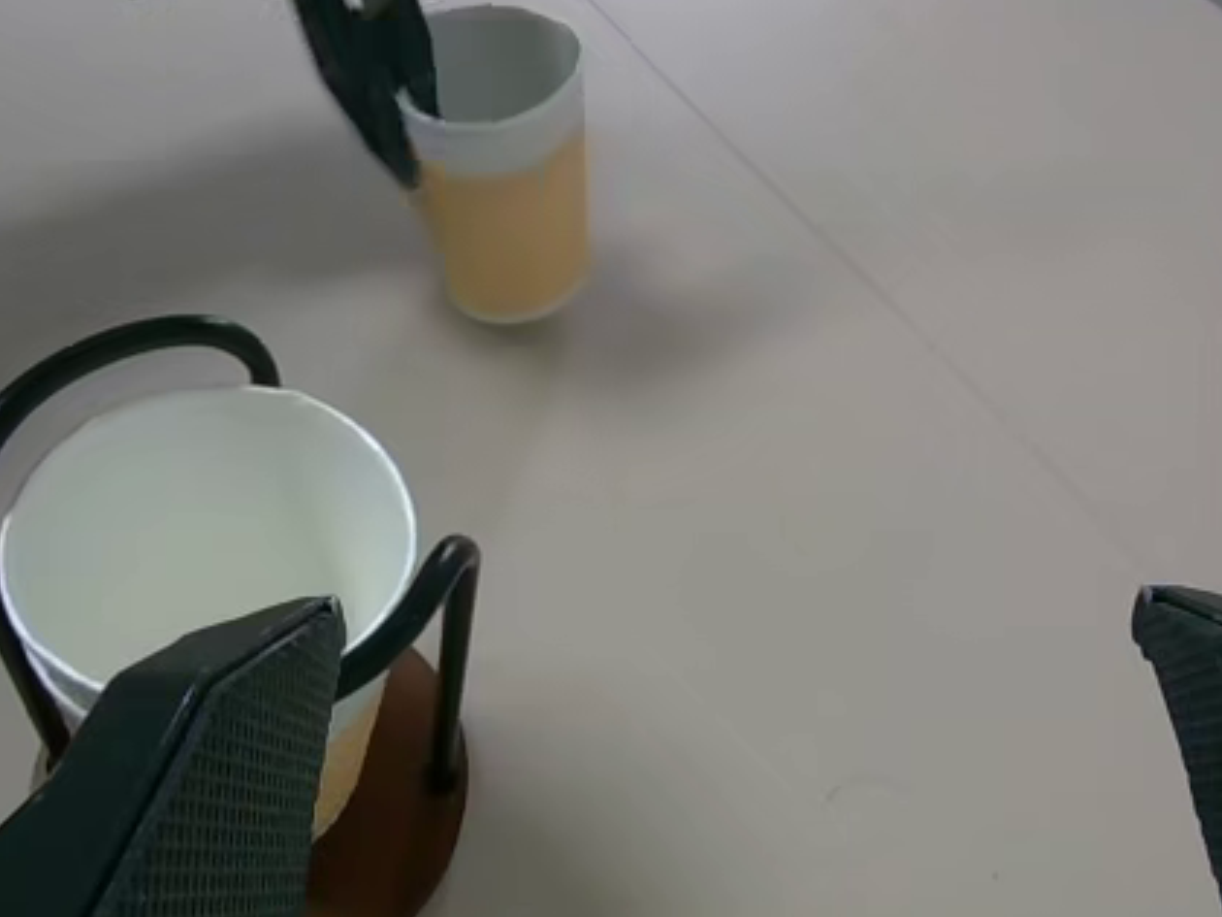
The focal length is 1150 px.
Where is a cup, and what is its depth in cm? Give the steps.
Position in the image: (498, 149)
Endpoints: (487, 6), (501, 320)
Span in the image = √((501 - 487)² + (320 - 6)²) = 314 px
Actual span ≈ 10.3 cm
Distance from the camera = focal length · actual span / span in the image = 1150 · 10.3 / 314 = 37.7 cm
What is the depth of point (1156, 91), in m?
0.626
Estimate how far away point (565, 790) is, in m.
0.314
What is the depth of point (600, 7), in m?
0.557
